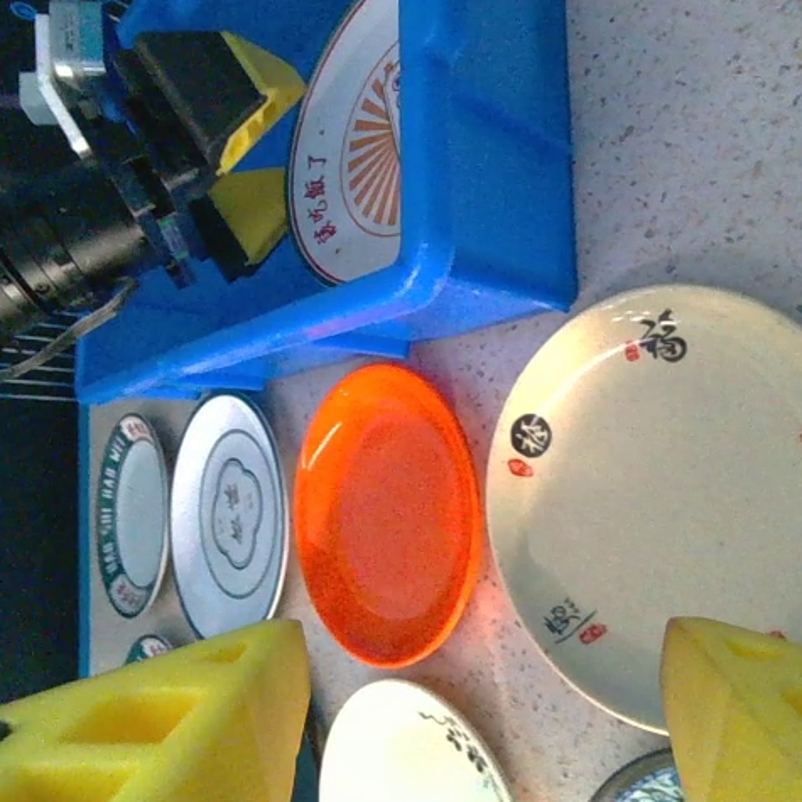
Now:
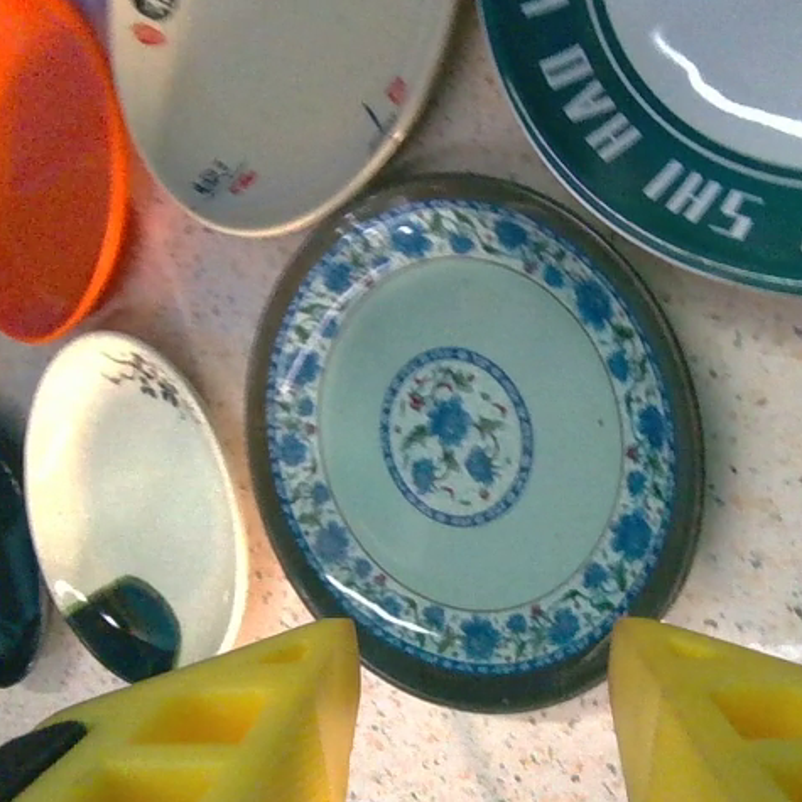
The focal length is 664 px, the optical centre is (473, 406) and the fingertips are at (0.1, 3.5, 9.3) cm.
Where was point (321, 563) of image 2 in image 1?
out of view
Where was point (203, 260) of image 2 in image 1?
[530, 658]
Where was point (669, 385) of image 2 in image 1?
out of view
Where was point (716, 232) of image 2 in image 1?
out of view
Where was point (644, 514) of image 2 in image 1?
out of view
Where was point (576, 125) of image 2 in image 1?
out of view
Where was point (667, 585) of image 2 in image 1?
out of view
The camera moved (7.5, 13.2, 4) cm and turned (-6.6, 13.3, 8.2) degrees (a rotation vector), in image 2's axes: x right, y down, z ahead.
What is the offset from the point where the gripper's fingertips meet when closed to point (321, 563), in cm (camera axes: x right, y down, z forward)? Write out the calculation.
Match in image 1: out of view, so can't triangulate
Depth by eye ≈ 22.3 cm
Right of the camera = (x − centre x) × depth ÷ focal length = (321 − 473) × 22.3 ÷ 664 = -5.1 cm
Down from the camera = (y − centre y) × depth ÷ focal length = (563 − 406) × 22.3 ÷ 664 = 5.3 cm
Offset = (right, down, depth) − fingertips = (-5.1, 5.3, 22.3) − (0.1, 3.5, 9.3) = (-5.2, 1.8, 13.0) cm
Would the fingertips close on that exact spot? no
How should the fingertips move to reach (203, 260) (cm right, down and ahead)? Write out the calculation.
Match in image 1: (530, 658)
Lens distortion: small
With the camera's turn undone = (530, 658) rotated by (6.6, -13.3, -8.2) degrees = (405, 575)
Shift in y = 575 − 260 = 315 px
Pixels from centre = 575 − 406 = 169 px
Depth = (focal length × move down − pixels from centre × move ahead) ÷ shift = (664 × 13.2 − 169 × 4) ÷ 315 = (8764.8 − 676) ÷ 315 = 8088.8 ÷ 315 = 25.7 cm
Right of the camera = (x − centre x) × depth ÷ focal length = (203 − 473) × 25.7 ÷ 664 = -10.5 cm
Down from the camera = (y − centre y) × depth ÷ focal length = (260 − 406) × 25.7 ÷ 664 = -5.7 cm
Offset = (right, down, depth) − fingertips = (-10.5, -5.7, 25.7) − (0.1, 3.5, 9.3) = (-10.6, -9.2, 16.4) cm
Would the fingertips close on that exact spot? no
